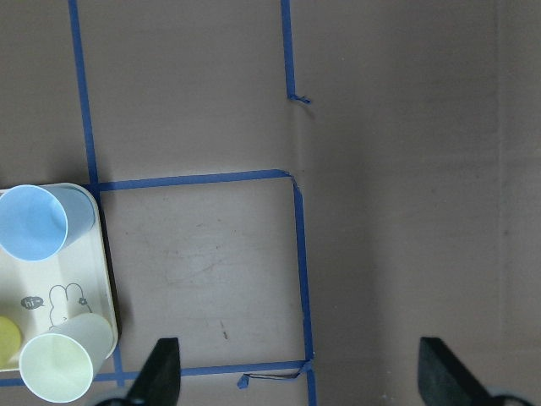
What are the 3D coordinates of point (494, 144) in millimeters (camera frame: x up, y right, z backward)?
(70, 258, -455)

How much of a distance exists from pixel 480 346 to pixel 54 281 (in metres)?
0.531

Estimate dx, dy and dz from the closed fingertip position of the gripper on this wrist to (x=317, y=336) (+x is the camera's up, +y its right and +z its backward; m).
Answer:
(-0.105, 0.043, -0.324)

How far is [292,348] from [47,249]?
0.304m

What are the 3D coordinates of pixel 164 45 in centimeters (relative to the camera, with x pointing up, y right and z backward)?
(18.1, -12.3, -44.4)

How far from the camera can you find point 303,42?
1.453ft

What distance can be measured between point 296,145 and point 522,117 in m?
0.263

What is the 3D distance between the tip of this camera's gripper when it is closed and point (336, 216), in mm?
315

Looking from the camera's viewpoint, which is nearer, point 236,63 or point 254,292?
point 236,63

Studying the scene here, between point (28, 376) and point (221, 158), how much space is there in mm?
310

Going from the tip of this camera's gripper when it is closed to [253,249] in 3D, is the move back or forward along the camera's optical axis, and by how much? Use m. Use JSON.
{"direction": "forward", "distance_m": 0.311}

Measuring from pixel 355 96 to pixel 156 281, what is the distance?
0.322 metres

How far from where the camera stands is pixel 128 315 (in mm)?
484

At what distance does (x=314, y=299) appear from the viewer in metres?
0.479

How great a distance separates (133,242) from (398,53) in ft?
1.245

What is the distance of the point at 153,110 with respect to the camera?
453 millimetres

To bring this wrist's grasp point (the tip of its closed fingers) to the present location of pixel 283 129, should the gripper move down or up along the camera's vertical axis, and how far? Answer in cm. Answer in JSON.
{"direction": "up", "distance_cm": 14.4}

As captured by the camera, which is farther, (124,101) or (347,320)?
(347,320)

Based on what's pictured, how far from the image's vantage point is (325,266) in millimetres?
473

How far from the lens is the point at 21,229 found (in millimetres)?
420

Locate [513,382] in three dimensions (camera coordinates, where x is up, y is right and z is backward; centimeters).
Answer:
(-22.4, 30.3, -49.0)

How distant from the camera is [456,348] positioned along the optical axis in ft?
1.592

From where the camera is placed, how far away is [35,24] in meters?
0.442

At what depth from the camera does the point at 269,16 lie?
440 millimetres
